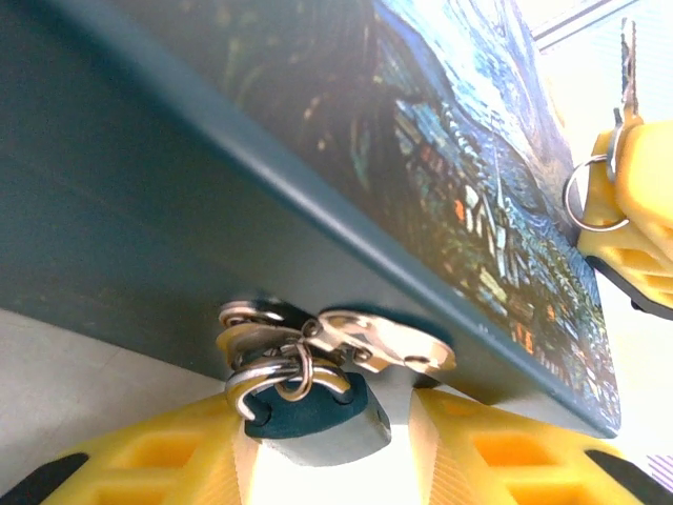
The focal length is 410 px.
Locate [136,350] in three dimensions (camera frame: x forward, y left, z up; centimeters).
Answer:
(8.9, 4.2, -2.1)

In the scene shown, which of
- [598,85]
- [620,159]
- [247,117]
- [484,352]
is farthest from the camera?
[598,85]

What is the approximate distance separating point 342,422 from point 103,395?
4.9 centimetres

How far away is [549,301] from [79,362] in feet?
0.301

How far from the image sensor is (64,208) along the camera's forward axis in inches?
1.84

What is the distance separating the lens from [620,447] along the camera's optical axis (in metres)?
0.445

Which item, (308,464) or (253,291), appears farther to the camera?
(308,464)

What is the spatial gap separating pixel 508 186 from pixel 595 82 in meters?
0.708

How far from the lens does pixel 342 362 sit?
0.076m

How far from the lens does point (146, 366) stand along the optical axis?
91mm

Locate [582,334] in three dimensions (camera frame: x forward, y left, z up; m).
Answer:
(0.086, -0.053, -0.017)

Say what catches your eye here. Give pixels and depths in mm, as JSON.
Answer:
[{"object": "padlock", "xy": [315, 421], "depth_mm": 77}]

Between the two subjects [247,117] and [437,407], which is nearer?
[247,117]

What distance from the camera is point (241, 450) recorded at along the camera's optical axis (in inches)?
3.06

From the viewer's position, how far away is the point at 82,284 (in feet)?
0.210

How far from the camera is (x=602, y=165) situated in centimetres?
8.1

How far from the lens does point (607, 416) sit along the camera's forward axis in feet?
0.273

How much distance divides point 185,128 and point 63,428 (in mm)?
74
